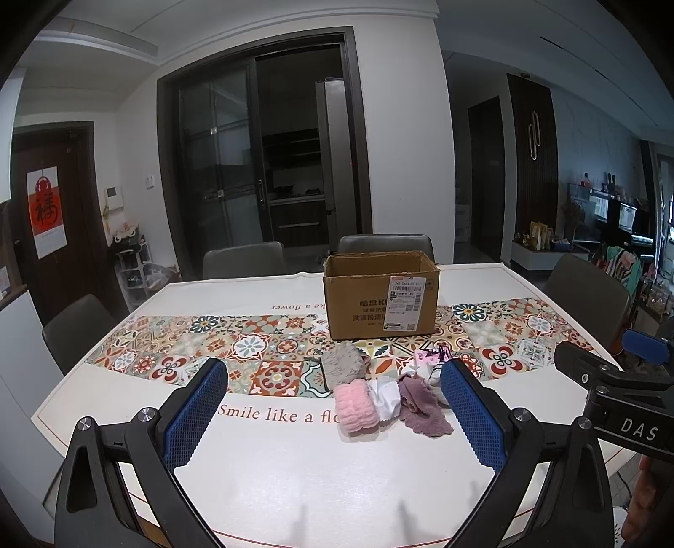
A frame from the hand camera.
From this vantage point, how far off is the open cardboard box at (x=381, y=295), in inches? 19.8 in
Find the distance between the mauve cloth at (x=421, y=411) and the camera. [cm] 33.8 cm
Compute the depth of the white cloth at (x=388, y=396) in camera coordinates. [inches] 14.4 in
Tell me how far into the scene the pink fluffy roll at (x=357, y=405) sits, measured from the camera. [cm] 32.9 cm
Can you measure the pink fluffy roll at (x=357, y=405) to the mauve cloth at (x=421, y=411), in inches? 3.9 in
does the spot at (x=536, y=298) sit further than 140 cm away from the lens No
